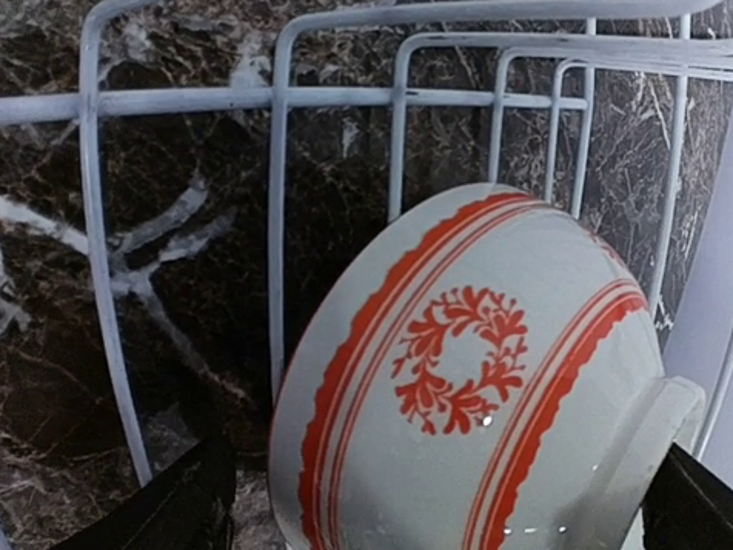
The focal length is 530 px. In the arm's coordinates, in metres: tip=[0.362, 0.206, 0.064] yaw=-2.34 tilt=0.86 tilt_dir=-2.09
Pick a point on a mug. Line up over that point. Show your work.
Mug: pixel (479, 413)
Spot straight below the gripper: (438, 467)
Offset right in the picture: about -0.005 m (measured parallel to the ground, though from here the point appears right of the landing spot)
Offset up in the picture: about 0.023 m
Picture right, in the arm's axes = (cos(yaw), sin(yaw)) = (cos(-2.34), sin(-2.34)) = (-0.696, -0.718)
Picture up, in the arm's axes = (-sin(yaw), cos(yaw)) = (0.718, -0.696)
Move = offset right * picture right + offset up * picture up = -0.005 * (-0.696, -0.718) + 0.023 * (0.718, -0.696) = (0.020, -0.012) m
Target = tip + move = (0.362, 0.206) + (0.020, -0.012) = (0.382, 0.194) m
Length of the move = sqrt(0.020^2 + (-0.012)^2) = 0.023 m
Lined up before moving (within 0.02 m)? 0.023 >= 0.02, so no
